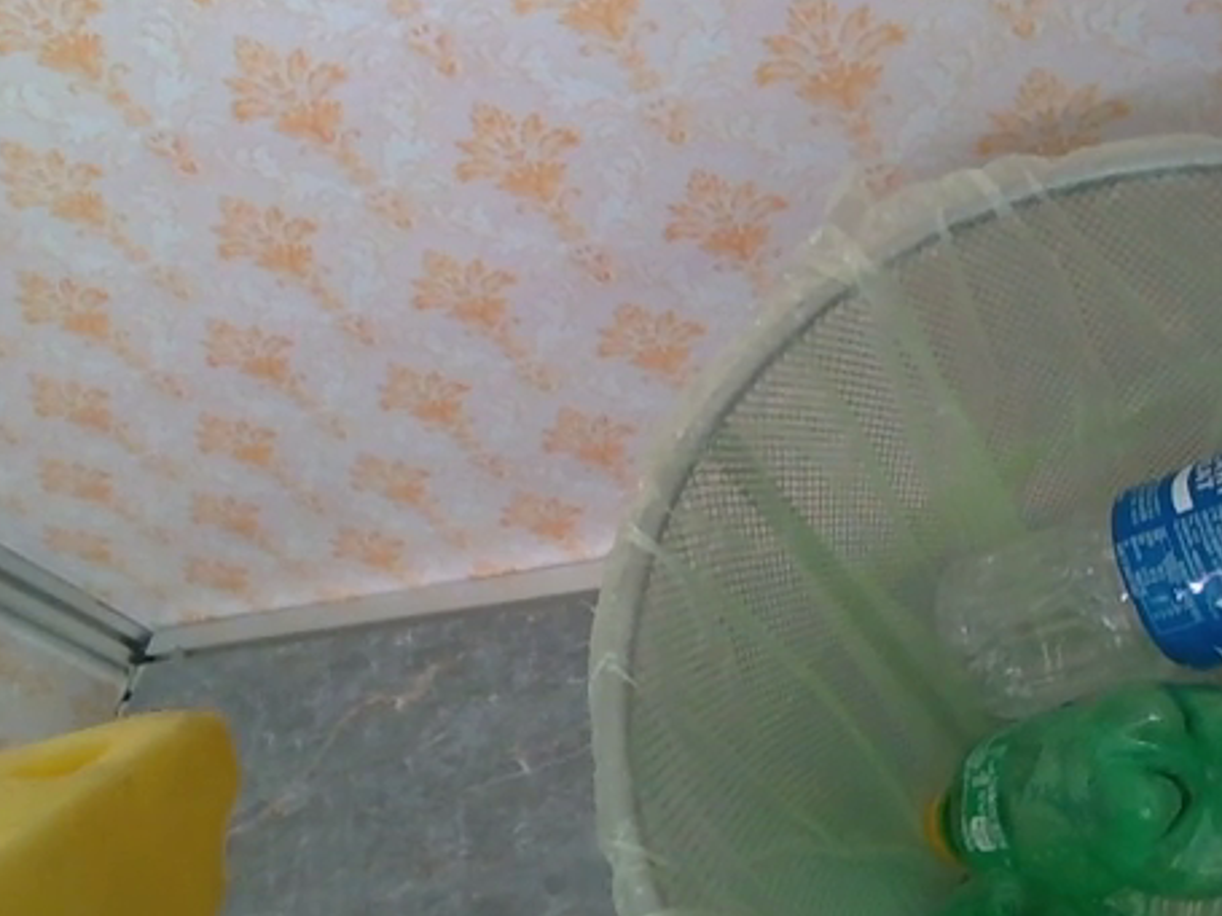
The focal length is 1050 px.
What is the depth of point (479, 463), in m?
0.628
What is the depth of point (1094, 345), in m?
0.343
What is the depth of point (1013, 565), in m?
0.369
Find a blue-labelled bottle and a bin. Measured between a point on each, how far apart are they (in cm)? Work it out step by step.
Blue-labelled bottle: at (1220, 560), depth ≈ 32.1 cm
Bin: at (1029, 337), depth ≈ 33.9 cm
Offset in the image plane ≈ 8.8 cm
Depth offset = 33.9 − 32.1 = 1.8 cm
Distance = √(offset in the image plane² + depth offset²) = √(8.8² + 1.8²) = 9.0 cm
